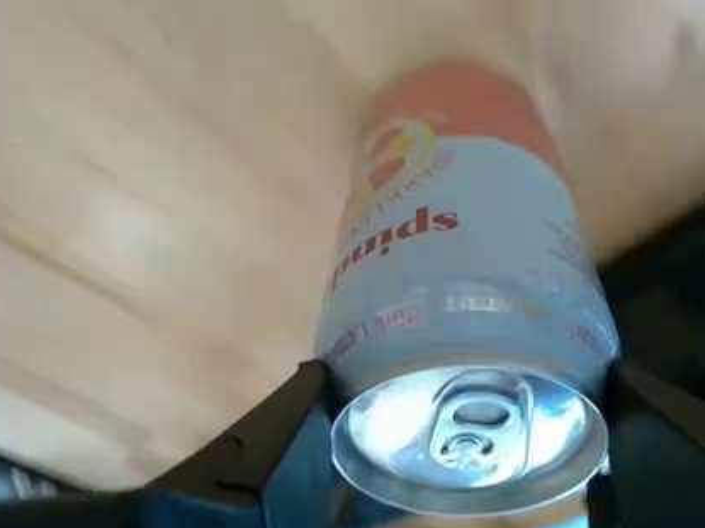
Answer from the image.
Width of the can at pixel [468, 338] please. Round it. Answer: 6 centimeters
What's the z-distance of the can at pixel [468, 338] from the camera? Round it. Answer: Roughly 9 centimeters.
